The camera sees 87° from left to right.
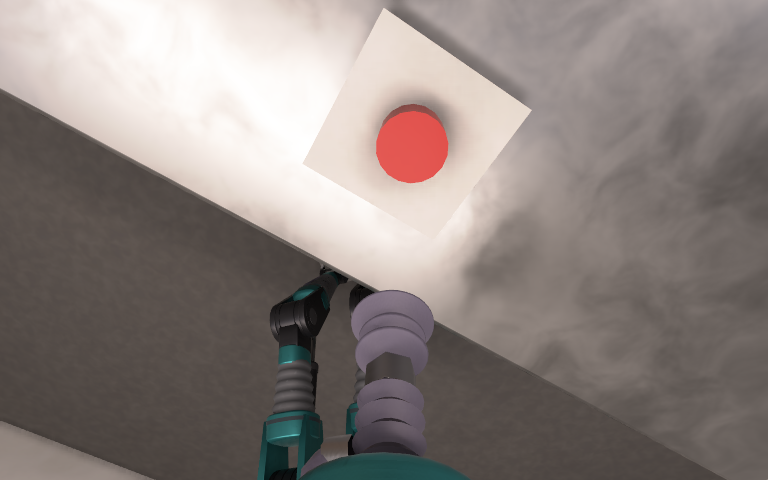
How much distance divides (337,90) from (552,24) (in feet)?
0.52

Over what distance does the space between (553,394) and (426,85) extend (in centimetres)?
169.2

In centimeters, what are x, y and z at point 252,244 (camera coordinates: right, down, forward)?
(-45.8, 1.6, 141.0)

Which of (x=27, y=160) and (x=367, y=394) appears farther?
(x=27, y=160)

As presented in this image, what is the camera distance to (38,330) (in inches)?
65.02

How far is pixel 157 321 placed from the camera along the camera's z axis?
159.4cm

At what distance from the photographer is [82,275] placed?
4.963ft

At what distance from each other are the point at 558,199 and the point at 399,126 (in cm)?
15.8

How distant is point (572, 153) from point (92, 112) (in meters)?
0.38

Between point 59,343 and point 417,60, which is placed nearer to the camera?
point 417,60

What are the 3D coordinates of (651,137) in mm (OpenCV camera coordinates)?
(204, -78, 308)

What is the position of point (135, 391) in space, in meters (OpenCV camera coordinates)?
(-1.094, 0.667, 1.783)

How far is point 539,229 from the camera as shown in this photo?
1.141 ft

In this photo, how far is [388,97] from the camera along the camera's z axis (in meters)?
0.28

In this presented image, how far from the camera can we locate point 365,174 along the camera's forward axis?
30.8 cm

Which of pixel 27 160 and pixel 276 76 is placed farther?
pixel 27 160

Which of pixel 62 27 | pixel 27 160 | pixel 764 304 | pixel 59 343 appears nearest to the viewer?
pixel 62 27

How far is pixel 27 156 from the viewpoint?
130.9cm

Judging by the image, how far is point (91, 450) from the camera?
6.541ft

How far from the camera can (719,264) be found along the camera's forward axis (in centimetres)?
35.3

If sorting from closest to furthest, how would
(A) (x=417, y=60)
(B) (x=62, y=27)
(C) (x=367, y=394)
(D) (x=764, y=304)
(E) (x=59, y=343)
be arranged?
(C) (x=367, y=394) < (A) (x=417, y=60) < (B) (x=62, y=27) < (D) (x=764, y=304) < (E) (x=59, y=343)

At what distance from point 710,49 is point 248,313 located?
1.53m

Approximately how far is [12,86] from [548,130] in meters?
0.42
